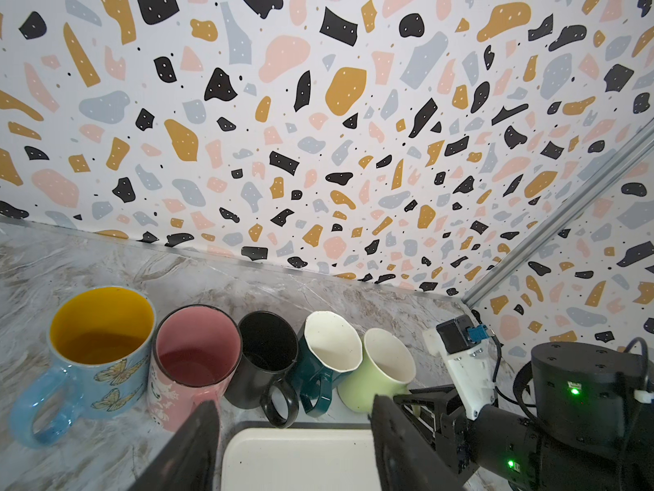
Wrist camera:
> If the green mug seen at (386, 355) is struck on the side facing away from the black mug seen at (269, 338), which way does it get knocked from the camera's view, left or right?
left
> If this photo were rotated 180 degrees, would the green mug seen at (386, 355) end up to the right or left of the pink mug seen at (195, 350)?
left
